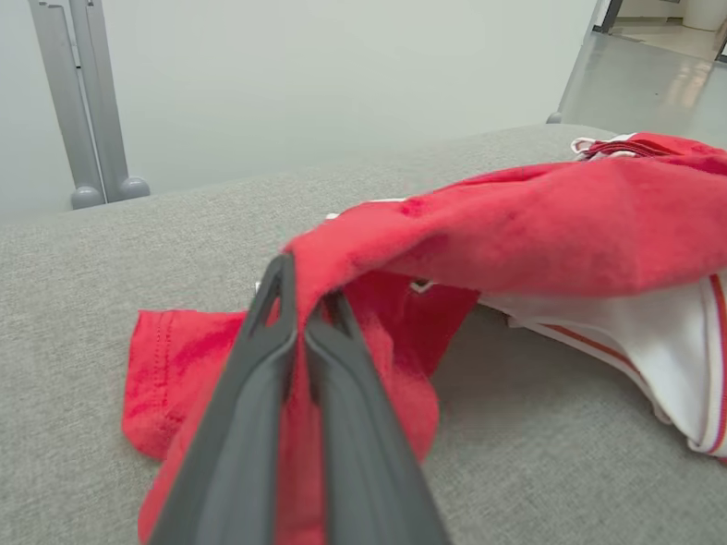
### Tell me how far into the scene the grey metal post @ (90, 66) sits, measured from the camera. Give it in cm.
around 48.5 cm

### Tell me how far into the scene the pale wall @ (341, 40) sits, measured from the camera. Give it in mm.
around 665 mm

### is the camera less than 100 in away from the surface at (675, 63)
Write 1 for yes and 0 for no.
0

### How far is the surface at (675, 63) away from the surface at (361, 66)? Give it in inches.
around 133.4 in

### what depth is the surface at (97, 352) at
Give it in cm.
around 19.7 cm

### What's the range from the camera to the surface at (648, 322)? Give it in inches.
around 8.8 in

